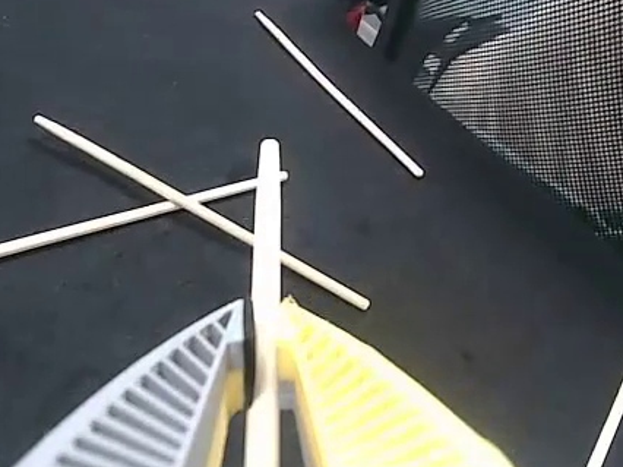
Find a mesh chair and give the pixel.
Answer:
[578,57]

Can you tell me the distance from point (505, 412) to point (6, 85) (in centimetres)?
31.3

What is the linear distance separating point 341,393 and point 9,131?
0.951ft

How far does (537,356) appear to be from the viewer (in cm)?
37.5

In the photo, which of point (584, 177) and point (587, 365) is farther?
point (584, 177)

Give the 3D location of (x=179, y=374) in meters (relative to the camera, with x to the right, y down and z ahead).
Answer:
(-0.021, 0.022, 0.107)

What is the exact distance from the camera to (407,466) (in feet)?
0.297

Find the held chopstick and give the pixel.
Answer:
(271, 205)

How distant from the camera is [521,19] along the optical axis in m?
0.542

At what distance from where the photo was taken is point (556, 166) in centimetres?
57.4

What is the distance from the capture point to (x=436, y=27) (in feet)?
1.996

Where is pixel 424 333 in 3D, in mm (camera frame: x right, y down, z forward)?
(59, 52, 354)

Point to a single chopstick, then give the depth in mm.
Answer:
(337,95), 477 mm

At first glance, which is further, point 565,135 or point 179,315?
point 565,135

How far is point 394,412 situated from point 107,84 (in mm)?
340

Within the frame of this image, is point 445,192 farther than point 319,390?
Yes

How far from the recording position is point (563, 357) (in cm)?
38.2

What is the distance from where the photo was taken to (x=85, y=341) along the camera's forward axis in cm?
27.5

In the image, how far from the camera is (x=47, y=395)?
25.4 cm

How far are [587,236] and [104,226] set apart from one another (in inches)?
13.23
